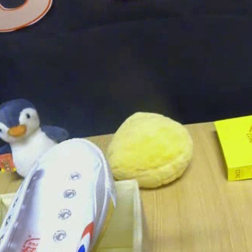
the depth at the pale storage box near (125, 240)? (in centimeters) 33.7
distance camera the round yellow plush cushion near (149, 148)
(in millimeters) 446
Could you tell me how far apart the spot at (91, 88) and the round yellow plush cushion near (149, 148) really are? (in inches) 15.2
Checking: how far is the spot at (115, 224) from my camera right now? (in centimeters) 32.3
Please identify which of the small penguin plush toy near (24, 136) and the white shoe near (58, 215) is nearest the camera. white shoe
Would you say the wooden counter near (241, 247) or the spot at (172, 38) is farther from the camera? spot at (172, 38)
